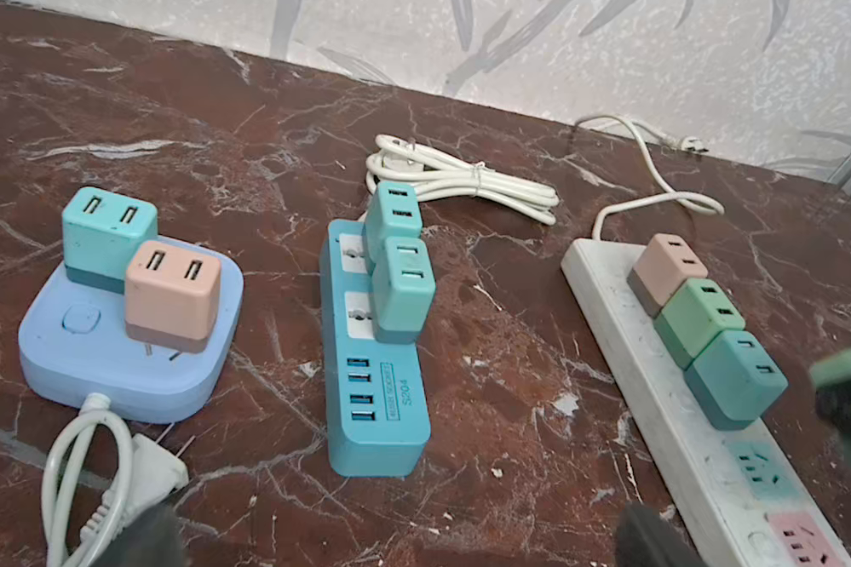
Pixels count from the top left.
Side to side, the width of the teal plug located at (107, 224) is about 3.8 cm.
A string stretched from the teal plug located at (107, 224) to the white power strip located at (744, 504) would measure 37.9 cm.
